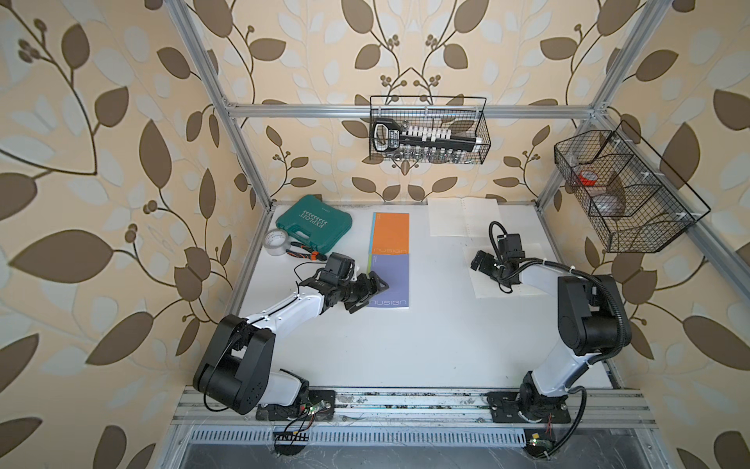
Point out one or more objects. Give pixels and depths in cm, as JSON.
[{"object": "orange black pliers", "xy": [313, 255], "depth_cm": 105.1}, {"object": "clear tape roll", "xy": [277, 241], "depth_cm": 110.3}, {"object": "green plastic tool case", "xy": [309, 221], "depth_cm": 110.6}]
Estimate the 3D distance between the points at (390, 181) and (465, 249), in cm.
40.6
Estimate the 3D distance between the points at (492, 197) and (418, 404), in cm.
84.8
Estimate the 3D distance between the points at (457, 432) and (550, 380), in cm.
27.7
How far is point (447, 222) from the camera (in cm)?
117.3
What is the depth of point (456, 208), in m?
1.207
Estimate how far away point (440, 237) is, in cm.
111.0
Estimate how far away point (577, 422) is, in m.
0.699
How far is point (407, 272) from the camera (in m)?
1.001
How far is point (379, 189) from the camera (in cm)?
121.7
